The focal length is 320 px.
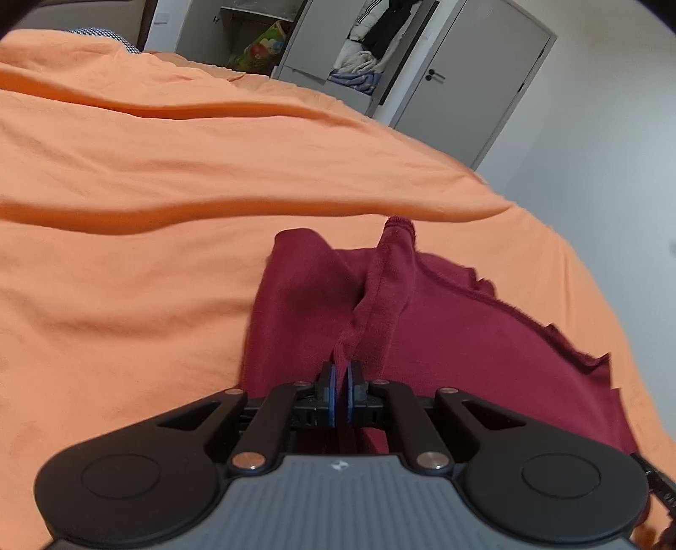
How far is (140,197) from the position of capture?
0.653 feet

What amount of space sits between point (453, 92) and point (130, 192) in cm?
279.1

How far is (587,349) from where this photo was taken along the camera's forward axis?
0.389m

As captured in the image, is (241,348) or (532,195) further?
(532,195)

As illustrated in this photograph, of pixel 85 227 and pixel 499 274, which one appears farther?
pixel 499 274

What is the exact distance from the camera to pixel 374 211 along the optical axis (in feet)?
1.156

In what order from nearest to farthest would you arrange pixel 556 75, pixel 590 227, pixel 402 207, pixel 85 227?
pixel 85 227
pixel 402 207
pixel 590 227
pixel 556 75

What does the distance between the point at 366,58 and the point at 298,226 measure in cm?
264.3

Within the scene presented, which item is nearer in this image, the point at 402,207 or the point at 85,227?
the point at 85,227

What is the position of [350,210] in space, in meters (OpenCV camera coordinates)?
(0.009, -0.084, 0.328)

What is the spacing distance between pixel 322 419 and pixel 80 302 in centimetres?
14.8

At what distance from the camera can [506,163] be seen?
2498mm

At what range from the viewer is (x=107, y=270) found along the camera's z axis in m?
0.154

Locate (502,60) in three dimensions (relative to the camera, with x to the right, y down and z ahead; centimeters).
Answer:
(138.0, -196.0, 187.4)

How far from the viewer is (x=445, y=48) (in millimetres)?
1920

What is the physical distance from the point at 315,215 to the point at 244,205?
0.248 ft

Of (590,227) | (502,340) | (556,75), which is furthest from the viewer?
(556,75)

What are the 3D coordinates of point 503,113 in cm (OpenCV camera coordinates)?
(144.3, -157.2, 220.0)

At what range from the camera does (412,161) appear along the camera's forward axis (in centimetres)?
57.3

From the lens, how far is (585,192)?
1.614 metres

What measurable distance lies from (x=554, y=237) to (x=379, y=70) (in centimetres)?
225.2

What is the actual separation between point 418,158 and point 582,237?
172.3cm

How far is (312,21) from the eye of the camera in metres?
1.861
